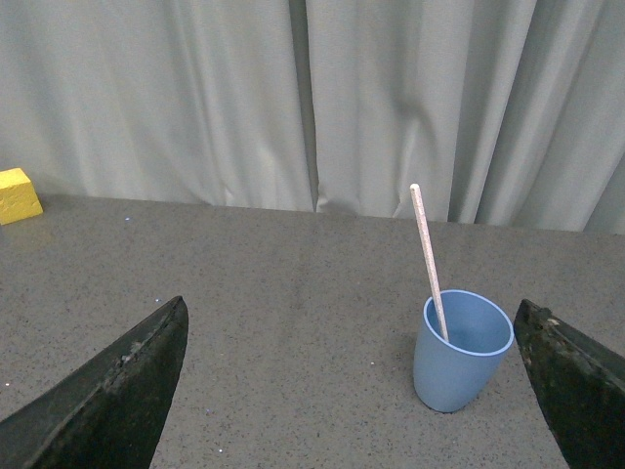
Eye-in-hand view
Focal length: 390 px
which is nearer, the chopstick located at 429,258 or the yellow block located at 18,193 chopstick
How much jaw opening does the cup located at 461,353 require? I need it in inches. 2.8
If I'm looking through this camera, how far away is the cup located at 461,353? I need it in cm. 31.4
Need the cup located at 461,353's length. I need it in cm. 11.7
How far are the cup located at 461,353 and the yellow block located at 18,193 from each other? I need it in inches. 26.4
